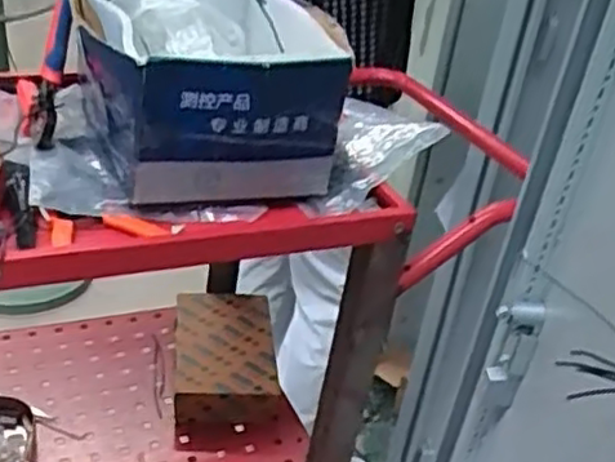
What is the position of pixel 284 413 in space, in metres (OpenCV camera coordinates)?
(-0.029, 0.235, 1.037)

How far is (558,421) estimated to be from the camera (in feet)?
2.45

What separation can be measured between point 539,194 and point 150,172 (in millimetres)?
360

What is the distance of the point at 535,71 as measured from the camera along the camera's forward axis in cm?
120.2

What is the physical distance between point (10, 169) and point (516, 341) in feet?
1.71

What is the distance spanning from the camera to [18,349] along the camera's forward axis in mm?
1100

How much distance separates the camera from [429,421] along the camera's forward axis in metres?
1.53

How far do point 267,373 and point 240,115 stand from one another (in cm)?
43.5

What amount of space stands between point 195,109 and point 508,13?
635 millimetres

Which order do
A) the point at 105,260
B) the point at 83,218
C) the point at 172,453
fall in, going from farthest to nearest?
the point at 172,453, the point at 83,218, the point at 105,260

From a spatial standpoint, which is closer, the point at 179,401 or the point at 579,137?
the point at 579,137

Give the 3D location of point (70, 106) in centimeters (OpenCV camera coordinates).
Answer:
(-25.7, -13.4, 88.7)

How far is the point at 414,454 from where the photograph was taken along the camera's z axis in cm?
155.7

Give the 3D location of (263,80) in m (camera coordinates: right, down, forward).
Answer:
(-0.040, -0.129, 0.732)

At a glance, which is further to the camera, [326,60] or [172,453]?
[172,453]

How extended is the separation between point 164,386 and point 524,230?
50.4cm

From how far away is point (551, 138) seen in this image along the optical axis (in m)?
0.79

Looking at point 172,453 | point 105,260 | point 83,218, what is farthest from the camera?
point 172,453

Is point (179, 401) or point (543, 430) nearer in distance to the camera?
point (543, 430)

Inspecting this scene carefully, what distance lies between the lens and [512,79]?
1220 mm

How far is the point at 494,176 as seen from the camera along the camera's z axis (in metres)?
1.24

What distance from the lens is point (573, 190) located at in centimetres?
78.0

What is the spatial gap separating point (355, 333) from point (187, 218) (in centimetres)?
21.8
